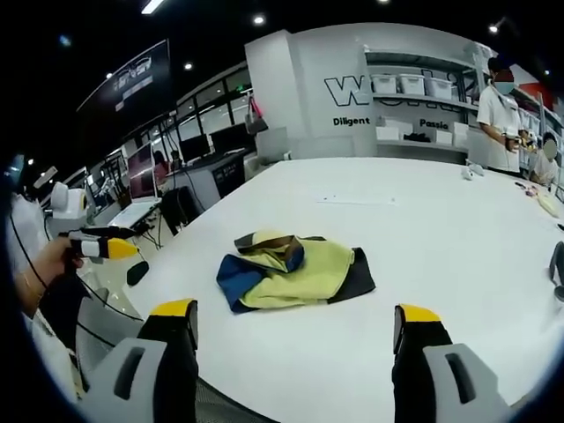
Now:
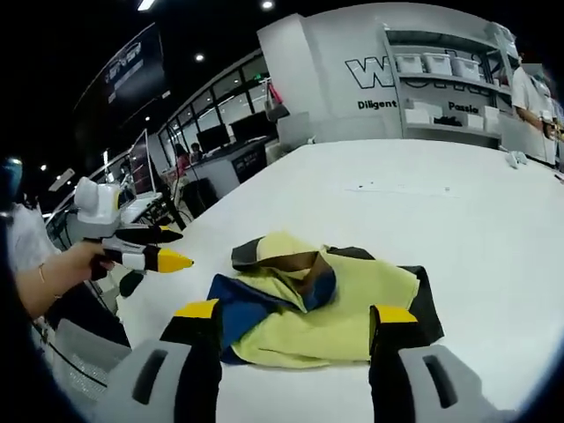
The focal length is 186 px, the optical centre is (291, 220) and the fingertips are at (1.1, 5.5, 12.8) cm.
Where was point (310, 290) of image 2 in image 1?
[289, 258]
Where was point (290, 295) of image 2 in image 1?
[276, 263]
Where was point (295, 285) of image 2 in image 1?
[279, 256]
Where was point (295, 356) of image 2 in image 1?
[283, 298]
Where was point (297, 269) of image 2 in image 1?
[280, 245]
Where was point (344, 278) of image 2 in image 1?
[309, 252]
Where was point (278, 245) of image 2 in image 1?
[266, 237]
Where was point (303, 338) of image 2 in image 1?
[286, 287]
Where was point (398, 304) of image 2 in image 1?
[342, 265]
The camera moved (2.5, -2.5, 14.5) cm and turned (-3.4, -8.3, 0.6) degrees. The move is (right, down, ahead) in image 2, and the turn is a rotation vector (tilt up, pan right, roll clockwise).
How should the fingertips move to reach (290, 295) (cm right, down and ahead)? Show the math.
Match in image 1: (276, 263)
Lens distortion: small
Without the rotation = (276, 263) rotated by (3.4, 8.3, -0.6) degrees = (303, 251)
Parallax in y = 251 − 295 = -44 px
Pixels from centre = 251 − 220 = 31 px
Depth = (focal length × move down − pixels from centre × move ahead) ÷ parallax = (186 × (-2.5) − 31 × 14.5) ÷ (-44) = (-465 − 449.5) ÷ (-44) = -914.5 ÷ (-44) = 20.8 cm
Right of the camera ≈ -0.2 cm
Down from the camera ≈ 9.0 cm
From the fingertips = (right, down, depth) − fingertips = (-0.2, 9.0, 20.8) − (1.1, 5.5, 12.8) = (-1.3, 3.5, 8.0) cm
Would closing now pinch that exact spot? no
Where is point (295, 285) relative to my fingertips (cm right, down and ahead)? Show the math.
Match in image 1: (279, 256)
Lens distortion: too large to triangulate
Depth by eye ≈ 19.9 cm
Right of the camera ≈ 0.4 cm
Down from the camera ≈ 7.4 cm
From the fingertips = (right, down, depth) − fingertips = (0.4, 7.4, 19.9) − (1.1, 5.5, 12.8) = (-0.7, 1.9, 7.1) cm
Would closing now pinch that exact spot? no
